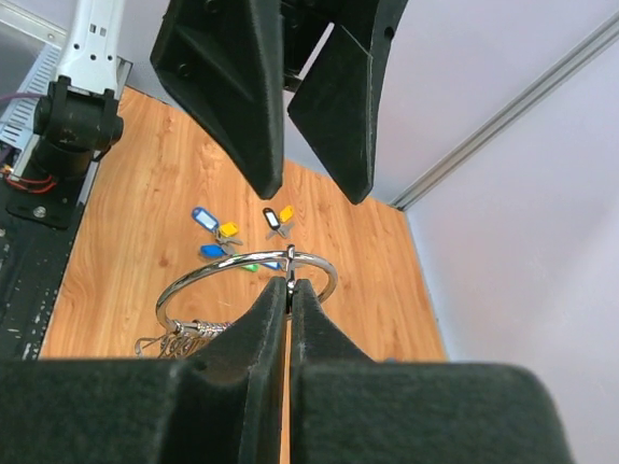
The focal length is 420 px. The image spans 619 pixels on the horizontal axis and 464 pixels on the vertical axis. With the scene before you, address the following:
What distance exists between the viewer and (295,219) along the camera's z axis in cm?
82.0

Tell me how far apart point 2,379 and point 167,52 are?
0.173 meters

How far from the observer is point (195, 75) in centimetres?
18.4

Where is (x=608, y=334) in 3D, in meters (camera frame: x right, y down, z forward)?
(0.478, 0.163, 0.661)

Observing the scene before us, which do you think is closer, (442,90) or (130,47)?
(130,47)

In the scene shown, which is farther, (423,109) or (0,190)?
(423,109)

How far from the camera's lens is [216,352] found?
0.269ft

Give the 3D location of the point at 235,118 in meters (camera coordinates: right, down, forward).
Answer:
(-0.030, -0.046, 0.170)

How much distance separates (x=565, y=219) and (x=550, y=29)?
14.46 inches

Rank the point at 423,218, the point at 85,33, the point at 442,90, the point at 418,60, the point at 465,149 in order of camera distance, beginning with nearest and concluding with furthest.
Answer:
the point at 85,33, the point at 418,60, the point at 442,90, the point at 465,149, the point at 423,218

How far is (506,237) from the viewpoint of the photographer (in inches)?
33.94

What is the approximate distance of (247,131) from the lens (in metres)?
0.166

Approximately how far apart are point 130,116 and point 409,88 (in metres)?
0.551

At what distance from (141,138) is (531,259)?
74.7 cm

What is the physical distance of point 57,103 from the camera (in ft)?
1.496

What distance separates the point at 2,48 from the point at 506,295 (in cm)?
96.8

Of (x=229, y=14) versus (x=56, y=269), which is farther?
(x=56, y=269)

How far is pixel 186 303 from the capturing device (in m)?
0.576

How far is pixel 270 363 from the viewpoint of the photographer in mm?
77

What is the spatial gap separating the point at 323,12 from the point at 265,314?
16.0 cm

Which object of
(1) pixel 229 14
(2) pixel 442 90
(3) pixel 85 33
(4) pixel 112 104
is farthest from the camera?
(2) pixel 442 90

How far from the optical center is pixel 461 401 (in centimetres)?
3.1

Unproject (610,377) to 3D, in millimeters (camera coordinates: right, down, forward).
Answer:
(466, 225, 640)
